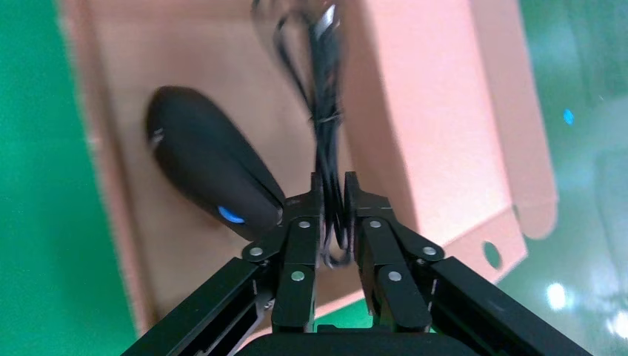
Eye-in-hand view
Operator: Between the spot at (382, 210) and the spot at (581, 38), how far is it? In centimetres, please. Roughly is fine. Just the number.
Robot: 59
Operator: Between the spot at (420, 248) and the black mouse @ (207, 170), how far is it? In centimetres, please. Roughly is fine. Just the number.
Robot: 12
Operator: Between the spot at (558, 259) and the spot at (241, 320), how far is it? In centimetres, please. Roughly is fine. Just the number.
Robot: 46
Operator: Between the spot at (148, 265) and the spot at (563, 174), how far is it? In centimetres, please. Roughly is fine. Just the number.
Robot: 50
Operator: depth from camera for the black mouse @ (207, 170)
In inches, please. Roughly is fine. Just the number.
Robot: 7
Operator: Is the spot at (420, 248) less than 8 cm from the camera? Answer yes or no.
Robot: no
